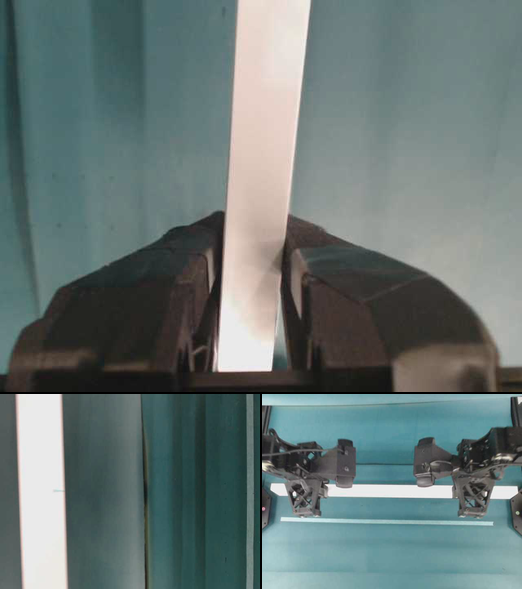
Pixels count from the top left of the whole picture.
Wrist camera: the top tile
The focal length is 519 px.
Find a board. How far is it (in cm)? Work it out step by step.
Pixel: (266, 122)
Endpoints: (227, 183), (290, 187)
Span in the image = √((290 - 227)² + (187 - 183)²) = 63 px
Real span ≈ 1.5 cm
Depth = focal length · real span / span in the image = 519 · 1.5 / 63 = 12.4 cm
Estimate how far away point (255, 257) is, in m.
0.130
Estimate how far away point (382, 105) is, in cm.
36.4
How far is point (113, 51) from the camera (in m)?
0.351
